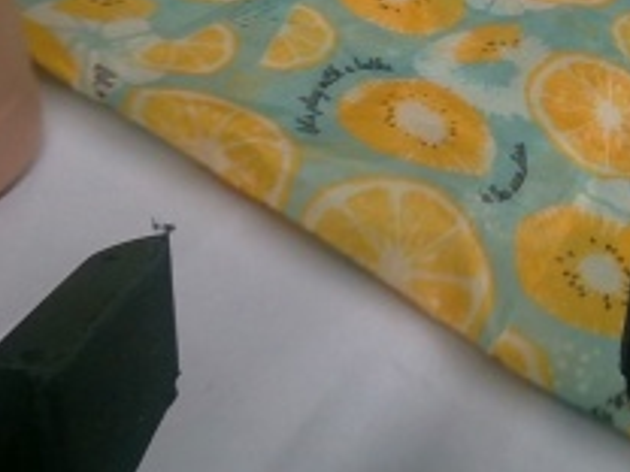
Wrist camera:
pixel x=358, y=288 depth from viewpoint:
16.2 centimetres.
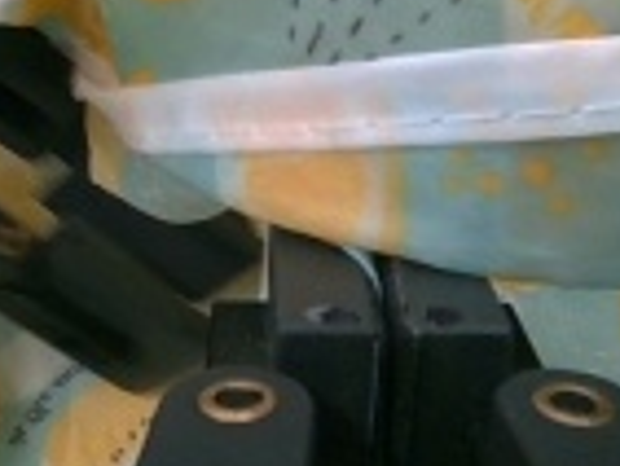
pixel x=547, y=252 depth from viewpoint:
9.0 centimetres.
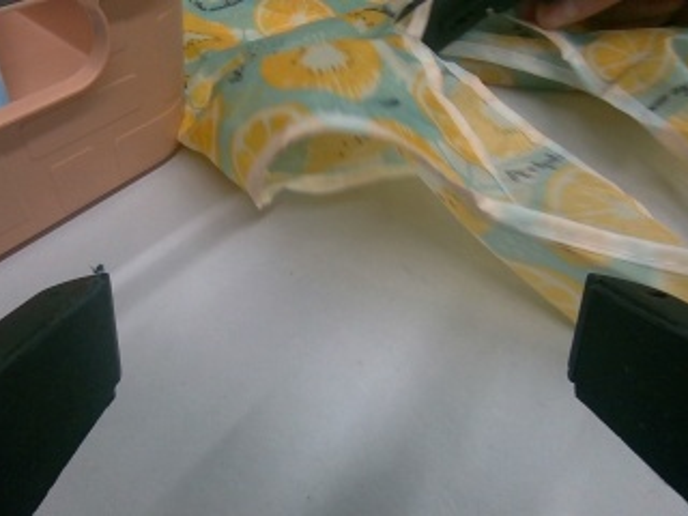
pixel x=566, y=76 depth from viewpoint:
25.1 centimetres.
